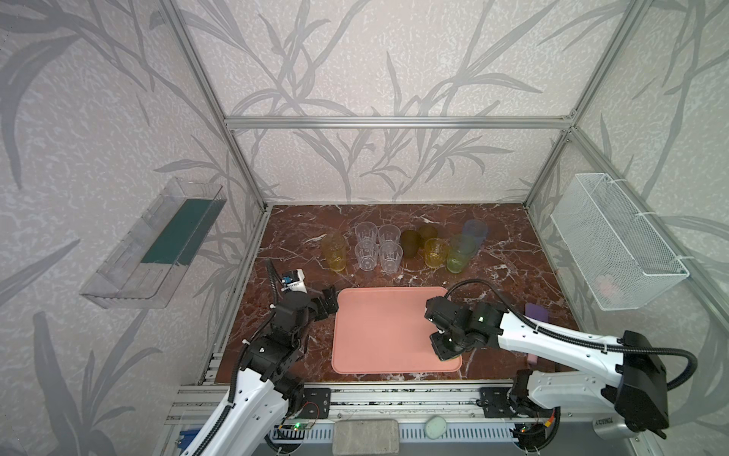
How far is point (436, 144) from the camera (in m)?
1.07
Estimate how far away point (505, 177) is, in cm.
118.8
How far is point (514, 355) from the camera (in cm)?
84.0
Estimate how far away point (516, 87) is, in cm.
90.5
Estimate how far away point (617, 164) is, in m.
0.82
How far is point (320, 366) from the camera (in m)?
0.82
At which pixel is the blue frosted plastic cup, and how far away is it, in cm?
(472, 231), 100.4 cm
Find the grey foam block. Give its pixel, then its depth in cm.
(351, 436), 67.8 cm
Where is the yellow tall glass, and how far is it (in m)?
(332, 243), 1.086 m
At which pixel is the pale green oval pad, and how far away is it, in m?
(436, 426), 0.700 m
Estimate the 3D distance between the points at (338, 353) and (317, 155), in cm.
71.7
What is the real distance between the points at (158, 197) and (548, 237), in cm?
133.7
